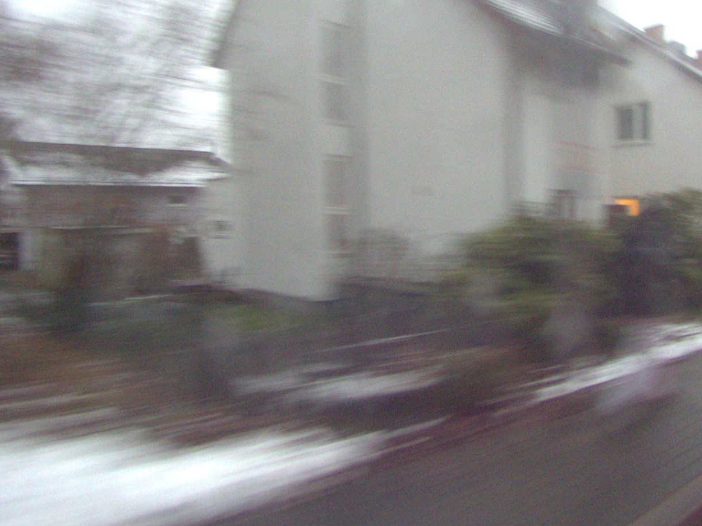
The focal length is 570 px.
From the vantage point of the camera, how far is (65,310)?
10697 millimetres

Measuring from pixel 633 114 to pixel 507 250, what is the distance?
1356cm

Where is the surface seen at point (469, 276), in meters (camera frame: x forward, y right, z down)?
(5.96, 1.26, 0.14)

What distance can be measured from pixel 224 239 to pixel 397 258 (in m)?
9.57

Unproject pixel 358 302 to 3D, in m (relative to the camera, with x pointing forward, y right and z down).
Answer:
(10.20, 0.15, 0.67)

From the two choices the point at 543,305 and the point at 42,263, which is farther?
the point at 42,263

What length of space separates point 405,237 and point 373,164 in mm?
1782

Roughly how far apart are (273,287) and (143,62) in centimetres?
1070

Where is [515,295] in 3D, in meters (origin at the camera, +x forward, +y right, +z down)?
(5.89, 1.75, 0.33)

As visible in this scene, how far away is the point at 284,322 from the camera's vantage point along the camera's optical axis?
36.9 feet

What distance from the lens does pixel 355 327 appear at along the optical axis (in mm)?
10733

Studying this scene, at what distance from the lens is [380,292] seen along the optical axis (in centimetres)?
1031

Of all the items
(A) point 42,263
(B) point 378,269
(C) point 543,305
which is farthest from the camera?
(A) point 42,263

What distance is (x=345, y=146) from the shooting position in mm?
12364

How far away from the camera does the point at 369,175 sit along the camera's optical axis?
40.4 feet

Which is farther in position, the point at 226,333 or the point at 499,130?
the point at 226,333

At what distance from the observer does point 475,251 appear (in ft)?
21.2

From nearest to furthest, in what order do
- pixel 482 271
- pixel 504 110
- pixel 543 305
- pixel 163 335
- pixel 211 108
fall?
1. pixel 543 305
2. pixel 482 271
3. pixel 504 110
4. pixel 163 335
5. pixel 211 108

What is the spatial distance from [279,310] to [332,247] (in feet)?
5.53

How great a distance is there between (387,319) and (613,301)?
22.3 ft

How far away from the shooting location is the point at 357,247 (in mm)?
12676

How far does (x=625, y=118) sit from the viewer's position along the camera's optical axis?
17.1 meters

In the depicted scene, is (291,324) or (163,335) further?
(291,324)
